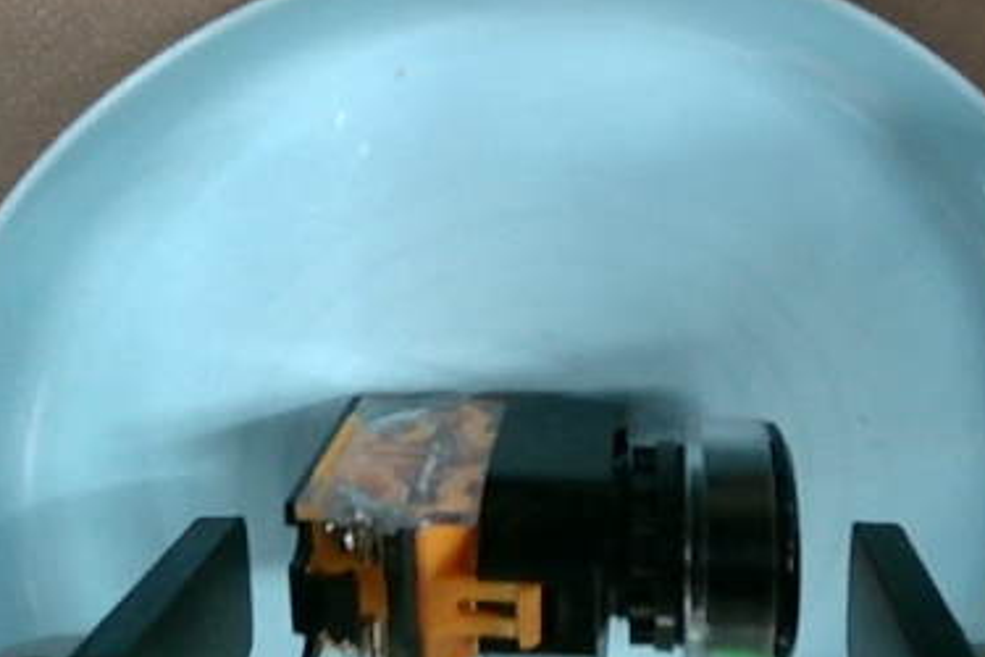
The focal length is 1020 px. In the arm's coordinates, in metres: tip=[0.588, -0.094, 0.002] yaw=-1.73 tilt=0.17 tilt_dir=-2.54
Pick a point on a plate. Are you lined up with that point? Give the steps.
Plate: pixel (513, 161)
Going straight down, the gripper lands at: (548, 577)
Error right in the picture ≈ -0.003 m
Error up in the picture ≈ 0.069 m
Picture right, in the arm's axes = (cos(yaw), sin(yaw)) = (cos(-1.73), sin(-1.73)) = (-0.159, -0.987)
Picture up, in the arm's axes = (-sin(yaw), cos(yaw)) = (0.987, -0.159)
Move = error right * picture right + error up * picture up = -0.003 * (-0.159, -0.987) + 0.069 * (0.987, -0.159) = (0.069, -0.008) m
Goal = tip + move = (0.588, -0.094) + (0.069, -0.008) = (0.657, -0.102) m
Distance to move = sqrt(0.069^2 + (-0.008)^2) = 0.069 m
Lined up (within 0.02 m)? 0.069 >= 0.02, so no
